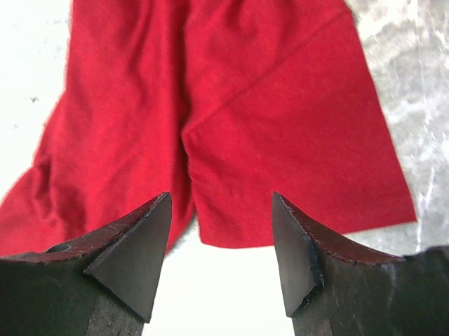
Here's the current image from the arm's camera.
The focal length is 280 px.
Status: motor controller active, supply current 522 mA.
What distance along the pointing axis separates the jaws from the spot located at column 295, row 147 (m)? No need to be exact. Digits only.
0.09
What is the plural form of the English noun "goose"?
Geese
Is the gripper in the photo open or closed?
Open
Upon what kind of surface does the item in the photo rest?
A pale, whitish surface with grey patches
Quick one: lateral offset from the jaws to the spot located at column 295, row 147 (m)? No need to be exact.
0.06 right
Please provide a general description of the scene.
A piece of red fabric with folds and creases lies on a pale surface that has mottled grey patches on the right. Two dark gripper fingers extend into view from the bottom of the photo, with a gap between them.
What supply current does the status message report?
522 mA
